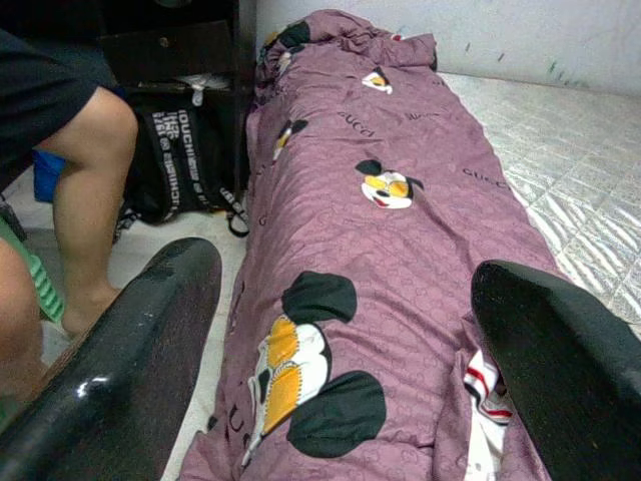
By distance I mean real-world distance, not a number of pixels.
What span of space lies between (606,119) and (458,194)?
2.655ft

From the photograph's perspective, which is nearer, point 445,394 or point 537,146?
point 445,394

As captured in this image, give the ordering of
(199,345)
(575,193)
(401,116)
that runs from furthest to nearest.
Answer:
1. (401,116)
2. (575,193)
3. (199,345)

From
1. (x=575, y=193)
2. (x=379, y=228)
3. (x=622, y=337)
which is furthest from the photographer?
(x=575, y=193)

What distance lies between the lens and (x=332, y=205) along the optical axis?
0.67m

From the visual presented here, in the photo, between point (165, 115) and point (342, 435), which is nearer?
point (342, 435)

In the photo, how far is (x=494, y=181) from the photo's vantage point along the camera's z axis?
80.0 cm

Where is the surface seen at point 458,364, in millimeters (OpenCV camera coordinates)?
(142, 131, 421)

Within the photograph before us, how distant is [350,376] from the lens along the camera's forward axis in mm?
428

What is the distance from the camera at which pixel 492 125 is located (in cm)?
105.5

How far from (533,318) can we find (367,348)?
1.330ft

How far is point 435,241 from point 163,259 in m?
0.58

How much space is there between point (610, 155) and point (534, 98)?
345mm

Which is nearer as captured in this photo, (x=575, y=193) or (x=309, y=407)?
(x=309, y=407)

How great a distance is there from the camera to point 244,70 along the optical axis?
1074 mm

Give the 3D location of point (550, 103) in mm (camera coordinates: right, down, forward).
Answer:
(705, -416, 1244)

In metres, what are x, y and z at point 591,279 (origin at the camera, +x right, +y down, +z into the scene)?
(0.427, 0.064, 0.638)

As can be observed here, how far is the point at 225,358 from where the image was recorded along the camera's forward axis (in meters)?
0.85

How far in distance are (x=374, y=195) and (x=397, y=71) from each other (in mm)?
620

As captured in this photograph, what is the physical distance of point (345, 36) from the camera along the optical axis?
118.7cm

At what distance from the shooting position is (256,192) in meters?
1.04

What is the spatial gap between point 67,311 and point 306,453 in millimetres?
690

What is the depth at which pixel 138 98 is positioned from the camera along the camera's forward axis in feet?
3.33
